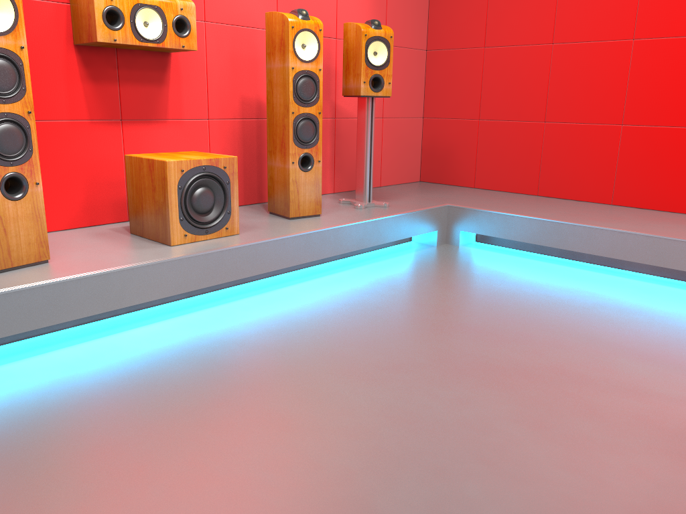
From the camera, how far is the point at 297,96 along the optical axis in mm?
2987

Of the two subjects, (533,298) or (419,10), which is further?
(419,10)

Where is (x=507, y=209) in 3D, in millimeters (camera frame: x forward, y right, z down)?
(3579, 991, -289)

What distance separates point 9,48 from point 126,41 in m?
0.67

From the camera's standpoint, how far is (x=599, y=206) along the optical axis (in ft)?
12.3

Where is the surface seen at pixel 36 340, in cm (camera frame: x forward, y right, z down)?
(214, -110, 30)

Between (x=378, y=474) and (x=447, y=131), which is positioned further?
(x=447, y=131)

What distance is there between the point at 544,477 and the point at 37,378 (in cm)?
151

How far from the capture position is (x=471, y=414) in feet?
5.53

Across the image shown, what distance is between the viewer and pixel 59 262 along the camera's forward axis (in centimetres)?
224

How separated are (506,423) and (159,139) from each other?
2.24m

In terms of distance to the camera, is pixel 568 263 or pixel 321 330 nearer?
pixel 321 330

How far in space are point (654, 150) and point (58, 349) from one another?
3374 mm

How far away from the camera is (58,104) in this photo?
104 inches

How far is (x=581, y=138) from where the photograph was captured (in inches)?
152

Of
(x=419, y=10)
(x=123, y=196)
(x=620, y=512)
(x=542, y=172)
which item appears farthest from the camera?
(x=419, y=10)

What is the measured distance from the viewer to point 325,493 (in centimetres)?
133

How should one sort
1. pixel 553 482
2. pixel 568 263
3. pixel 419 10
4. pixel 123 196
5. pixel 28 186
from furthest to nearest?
1. pixel 419 10
2. pixel 568 263
3. pixel 123 196
4. pixel 28 186
5. pixel 553 482

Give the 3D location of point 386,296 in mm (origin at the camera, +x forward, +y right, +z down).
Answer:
(2704, 197, 181)

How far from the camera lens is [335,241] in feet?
9.83

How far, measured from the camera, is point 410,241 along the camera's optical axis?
3812mm

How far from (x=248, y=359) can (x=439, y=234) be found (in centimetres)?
197

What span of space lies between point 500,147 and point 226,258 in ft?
8.23
